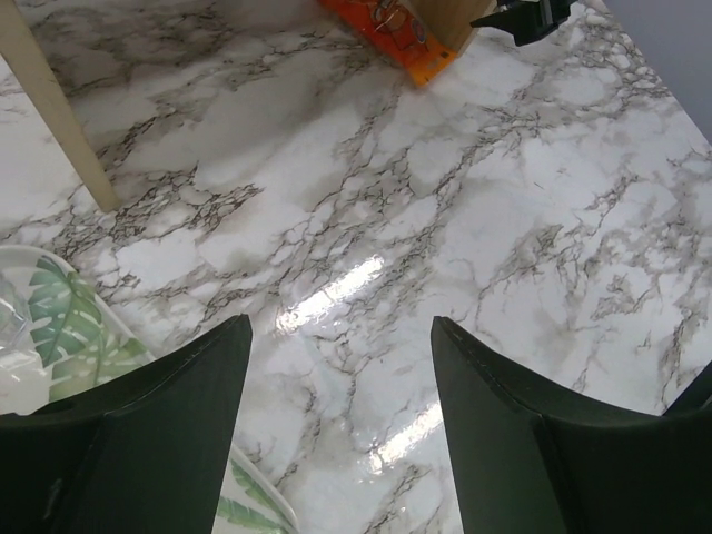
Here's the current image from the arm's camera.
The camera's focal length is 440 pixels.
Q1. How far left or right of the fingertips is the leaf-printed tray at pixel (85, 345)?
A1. Should be 7.2 inches to the left.

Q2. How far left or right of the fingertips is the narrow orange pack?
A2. Should be 1.3 inches to the right.

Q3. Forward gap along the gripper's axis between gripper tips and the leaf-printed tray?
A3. Still 2.8 inches.

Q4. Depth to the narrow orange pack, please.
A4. Its depth is about 17.0 inches.

